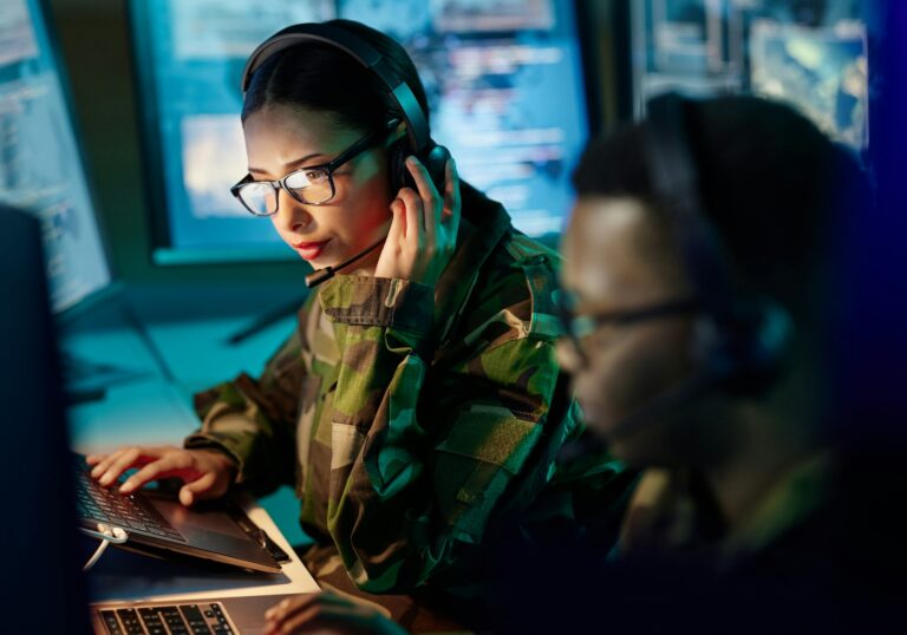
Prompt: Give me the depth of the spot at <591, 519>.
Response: I'd estimate 1.57 m.

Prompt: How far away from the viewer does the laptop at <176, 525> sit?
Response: I'd estimate 1.54 m.

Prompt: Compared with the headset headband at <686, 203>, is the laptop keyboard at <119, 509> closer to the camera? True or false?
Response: false

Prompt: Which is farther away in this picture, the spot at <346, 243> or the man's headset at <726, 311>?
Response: I'd go with the spot at <346, 243>.

